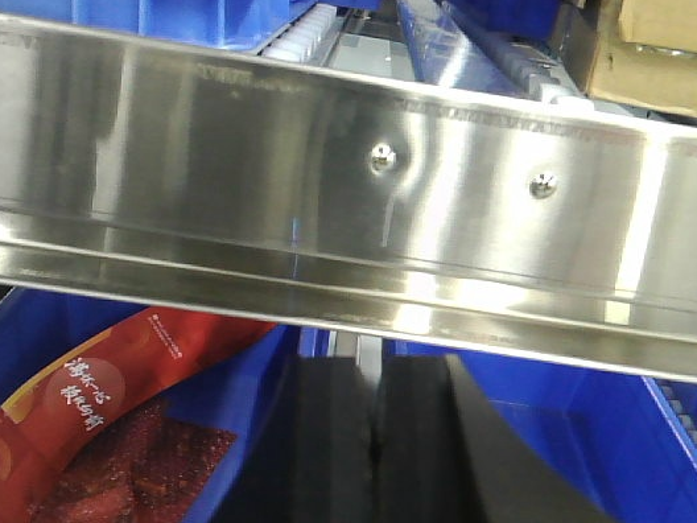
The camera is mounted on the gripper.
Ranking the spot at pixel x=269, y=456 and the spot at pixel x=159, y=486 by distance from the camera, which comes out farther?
The spot at pixel x=159, y=486.
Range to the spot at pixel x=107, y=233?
Roughly 244 mm.
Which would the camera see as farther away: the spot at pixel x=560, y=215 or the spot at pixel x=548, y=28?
The spot at pixel x=548, y=28.
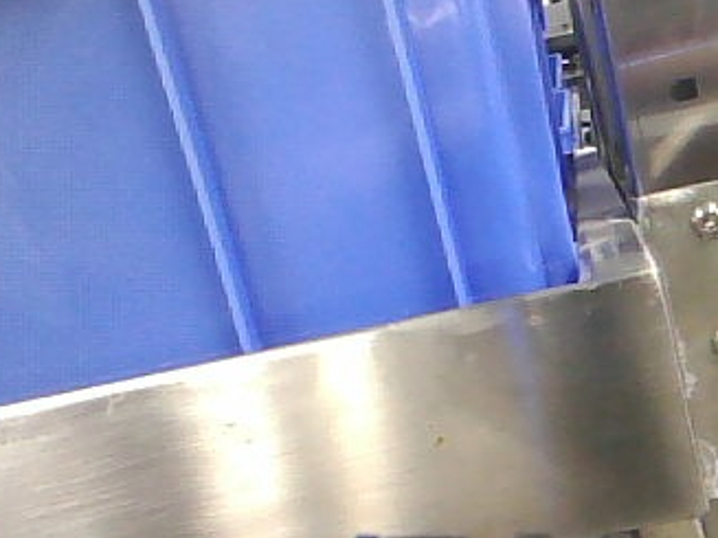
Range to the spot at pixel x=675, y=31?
Roughly 366 mm.
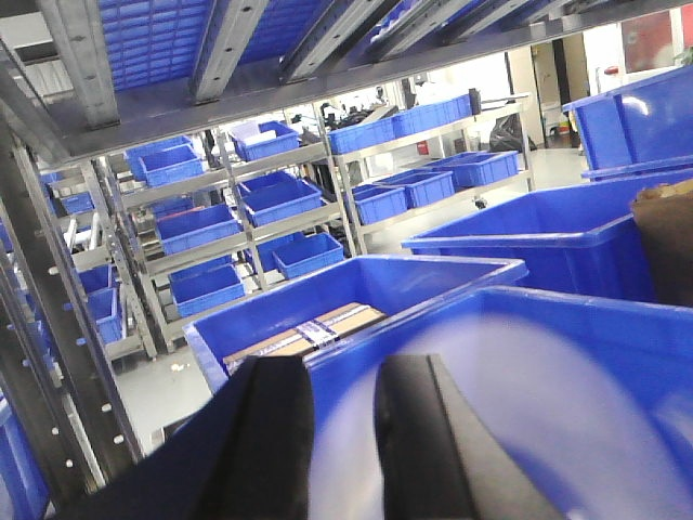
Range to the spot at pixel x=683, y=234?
Roughly 577 mm.
